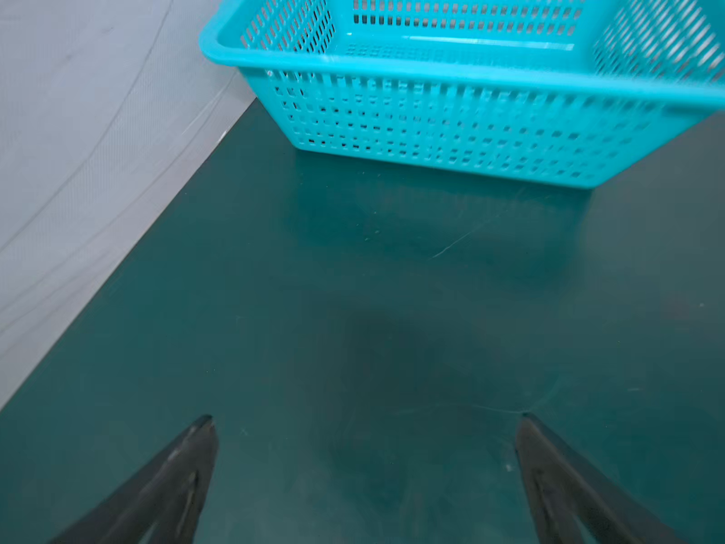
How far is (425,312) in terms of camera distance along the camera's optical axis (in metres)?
0.217

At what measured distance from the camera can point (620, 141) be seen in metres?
0.193

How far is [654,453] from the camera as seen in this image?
16.7 centimetres

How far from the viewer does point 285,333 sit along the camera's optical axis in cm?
22.1

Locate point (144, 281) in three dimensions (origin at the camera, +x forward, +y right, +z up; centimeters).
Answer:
(25.4, -18.1, -0.7)

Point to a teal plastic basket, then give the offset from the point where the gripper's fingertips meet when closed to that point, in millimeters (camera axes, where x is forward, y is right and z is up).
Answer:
[453,85], offset (88, 56, 155)

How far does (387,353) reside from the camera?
0.679ft

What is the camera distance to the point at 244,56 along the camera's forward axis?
199 mm

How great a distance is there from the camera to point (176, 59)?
11.29 inches

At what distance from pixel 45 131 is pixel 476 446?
0.350 m

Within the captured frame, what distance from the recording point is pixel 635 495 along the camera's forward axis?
16.0 cm

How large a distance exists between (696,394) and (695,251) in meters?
0.100

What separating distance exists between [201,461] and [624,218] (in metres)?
0.301

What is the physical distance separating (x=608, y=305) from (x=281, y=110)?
28.0cm

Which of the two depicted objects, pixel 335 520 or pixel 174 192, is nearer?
pixel 335 520

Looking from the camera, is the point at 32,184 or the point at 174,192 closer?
the point at 32,184

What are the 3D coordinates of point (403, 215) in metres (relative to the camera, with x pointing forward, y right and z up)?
(0.256, 0.035, 0.045)

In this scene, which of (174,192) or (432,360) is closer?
(432,360)
